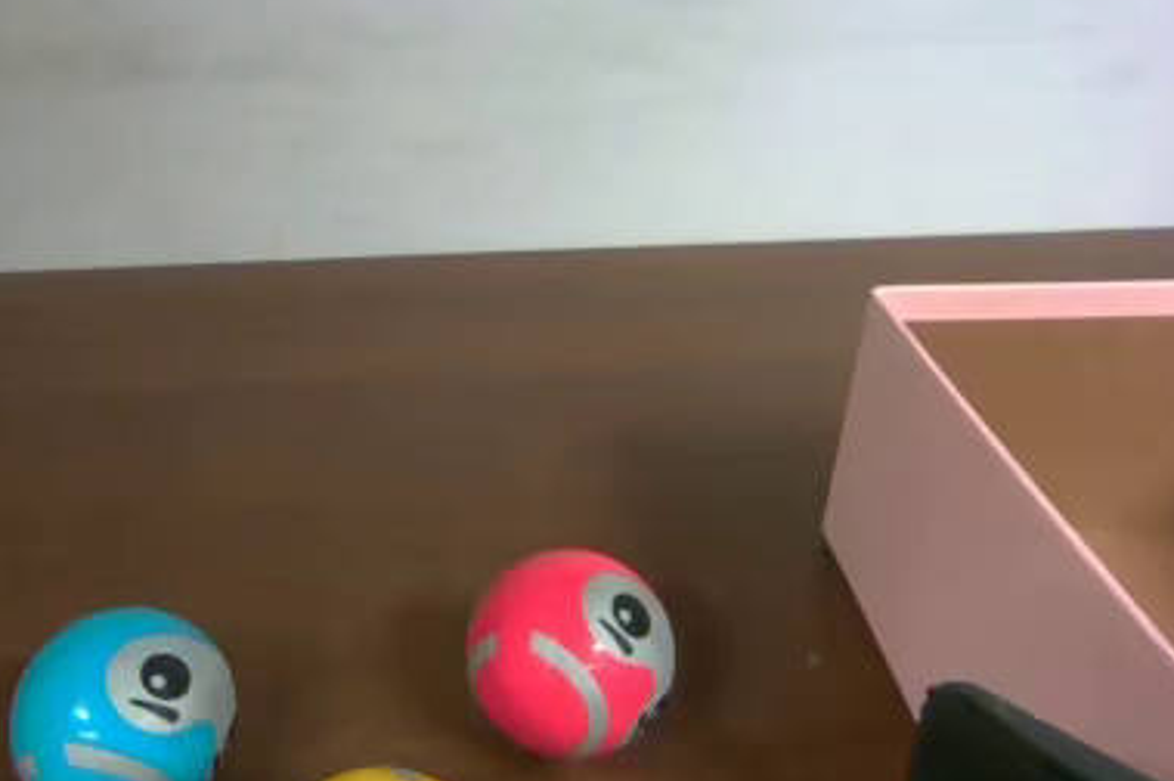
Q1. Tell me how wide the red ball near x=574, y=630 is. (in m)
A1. 0.056 meters

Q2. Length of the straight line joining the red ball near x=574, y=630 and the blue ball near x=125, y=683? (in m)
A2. 0.117 meters

